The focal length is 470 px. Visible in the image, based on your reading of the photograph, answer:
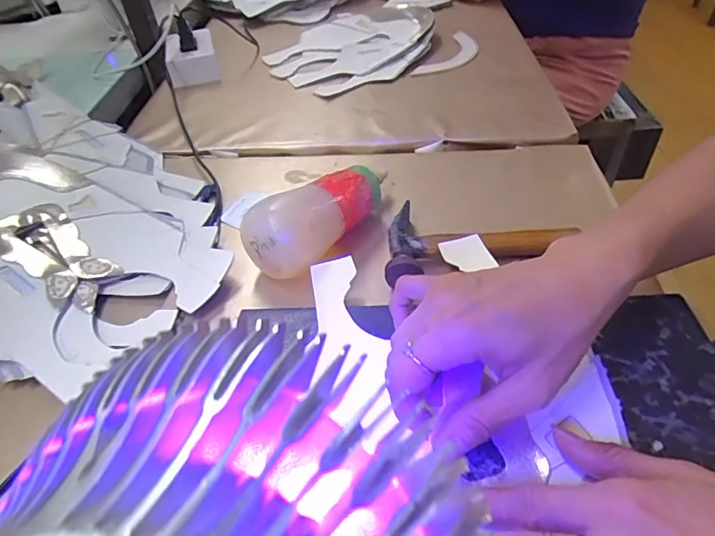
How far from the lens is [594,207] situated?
433 mm

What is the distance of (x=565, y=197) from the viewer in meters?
0.444

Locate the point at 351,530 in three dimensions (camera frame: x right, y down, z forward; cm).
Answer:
(-0.1, 4.2, 7.5)

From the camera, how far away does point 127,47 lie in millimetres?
691

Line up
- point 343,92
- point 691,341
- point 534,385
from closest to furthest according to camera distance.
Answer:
point 534,385
point 691,341
point 343,92

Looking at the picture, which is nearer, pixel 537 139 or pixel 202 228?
pixel 202 228

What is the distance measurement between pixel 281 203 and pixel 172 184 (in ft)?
0.586

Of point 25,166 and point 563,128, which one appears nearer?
point 25,166

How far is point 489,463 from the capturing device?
0.842 ft

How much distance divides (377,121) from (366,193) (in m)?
0.170

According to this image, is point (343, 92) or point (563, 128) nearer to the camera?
point (563, 128)

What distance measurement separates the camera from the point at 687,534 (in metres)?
0.175

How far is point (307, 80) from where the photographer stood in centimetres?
64.3

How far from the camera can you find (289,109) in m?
0.597

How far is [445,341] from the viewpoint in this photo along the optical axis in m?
0.230

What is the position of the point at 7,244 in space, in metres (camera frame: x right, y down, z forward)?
(-0.292, -0.020, 0.381)

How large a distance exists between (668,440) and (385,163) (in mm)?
351

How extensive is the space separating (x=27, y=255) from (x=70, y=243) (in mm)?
33

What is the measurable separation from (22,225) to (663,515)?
0.474 meters

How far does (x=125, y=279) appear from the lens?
39.4 cm

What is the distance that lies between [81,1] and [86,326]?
76.7 cm

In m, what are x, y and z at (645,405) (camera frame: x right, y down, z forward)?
(0.164, 0.079, 0.278)

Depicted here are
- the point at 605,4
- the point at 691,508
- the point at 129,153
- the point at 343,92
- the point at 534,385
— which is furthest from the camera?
the point at 605,4
